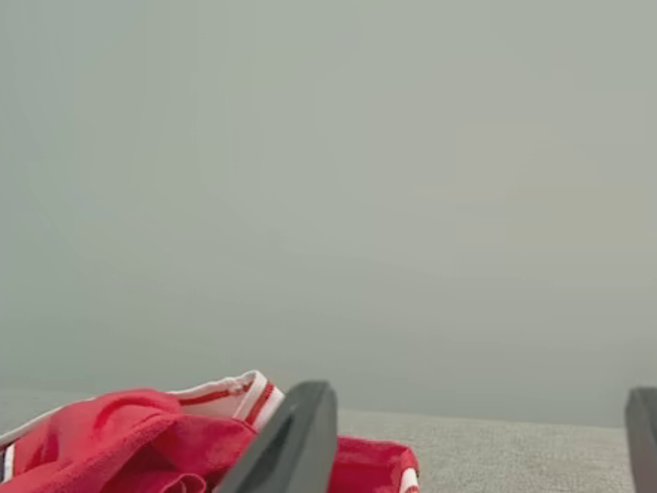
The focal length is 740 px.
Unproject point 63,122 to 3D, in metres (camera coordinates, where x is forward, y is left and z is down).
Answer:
(0.684, 0.221, -0.102)

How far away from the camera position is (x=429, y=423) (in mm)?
401

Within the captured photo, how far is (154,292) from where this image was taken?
2.323 ft

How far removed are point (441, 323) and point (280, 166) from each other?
183mm

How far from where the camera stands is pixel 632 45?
19.16 inches

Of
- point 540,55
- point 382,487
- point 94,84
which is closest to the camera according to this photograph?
point 382,487

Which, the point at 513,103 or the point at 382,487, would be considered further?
the point at 513,103

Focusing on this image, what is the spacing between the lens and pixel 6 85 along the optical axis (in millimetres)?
694

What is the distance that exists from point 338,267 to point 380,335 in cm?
6.9

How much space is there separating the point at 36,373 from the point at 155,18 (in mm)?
395

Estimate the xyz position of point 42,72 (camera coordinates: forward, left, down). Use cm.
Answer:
(67.6, 23.3, -14.2)

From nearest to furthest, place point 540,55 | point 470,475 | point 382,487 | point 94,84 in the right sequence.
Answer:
point 382,487 < point 470,475 < point 540,55 < point 94,84

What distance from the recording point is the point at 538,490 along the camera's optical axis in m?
0.331

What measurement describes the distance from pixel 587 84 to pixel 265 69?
0.800 ft

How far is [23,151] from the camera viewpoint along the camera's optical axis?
71.2 cm

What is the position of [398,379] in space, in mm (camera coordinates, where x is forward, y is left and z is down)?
(637, -61, 117)

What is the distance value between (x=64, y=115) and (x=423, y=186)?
31.8 cm

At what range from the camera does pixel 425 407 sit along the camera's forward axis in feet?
2.080

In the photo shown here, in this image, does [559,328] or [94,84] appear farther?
[94,84]

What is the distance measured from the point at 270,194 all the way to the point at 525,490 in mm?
364

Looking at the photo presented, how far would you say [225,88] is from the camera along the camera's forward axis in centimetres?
61.5

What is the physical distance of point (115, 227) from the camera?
700mm
